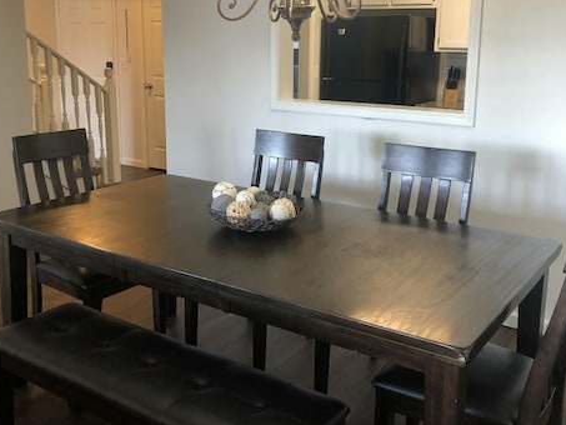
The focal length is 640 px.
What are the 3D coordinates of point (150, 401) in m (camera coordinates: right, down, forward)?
(-0.38, 0.54, 1.83)

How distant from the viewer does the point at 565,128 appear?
3.07m

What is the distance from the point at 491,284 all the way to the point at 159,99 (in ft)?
18.1

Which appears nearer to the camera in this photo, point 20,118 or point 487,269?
point 487,269

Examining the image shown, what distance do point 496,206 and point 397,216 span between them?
3.20 feet

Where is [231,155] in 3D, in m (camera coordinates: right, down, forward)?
(-0.34, -0.38, 4.22)

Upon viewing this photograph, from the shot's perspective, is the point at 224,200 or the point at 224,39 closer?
the point at 224,200

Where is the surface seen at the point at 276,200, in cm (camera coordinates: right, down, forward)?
(-2, -4, 236)

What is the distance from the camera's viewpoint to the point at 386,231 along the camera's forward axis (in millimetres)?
2399

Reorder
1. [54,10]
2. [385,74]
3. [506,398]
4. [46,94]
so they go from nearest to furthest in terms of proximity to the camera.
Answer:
[506,398] < [385,74] < [46,94] < [54,10]

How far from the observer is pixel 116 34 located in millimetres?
6841

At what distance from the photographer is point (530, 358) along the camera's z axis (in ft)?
6.97

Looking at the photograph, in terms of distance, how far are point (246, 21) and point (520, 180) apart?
189cm

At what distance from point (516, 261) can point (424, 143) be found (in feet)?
4.92

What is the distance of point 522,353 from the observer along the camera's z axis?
90.0 inches

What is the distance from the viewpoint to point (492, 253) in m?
2.16

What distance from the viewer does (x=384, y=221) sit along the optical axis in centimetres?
253

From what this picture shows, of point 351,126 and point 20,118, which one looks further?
point 20,118

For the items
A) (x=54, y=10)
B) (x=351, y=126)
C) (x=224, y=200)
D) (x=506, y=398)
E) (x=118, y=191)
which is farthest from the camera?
(x=54, y=10)

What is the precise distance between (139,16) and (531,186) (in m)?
4.83

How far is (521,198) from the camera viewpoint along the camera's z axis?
10.7 ft

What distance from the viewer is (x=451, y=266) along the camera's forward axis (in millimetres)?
2042

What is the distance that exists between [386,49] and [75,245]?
3044 millimetres
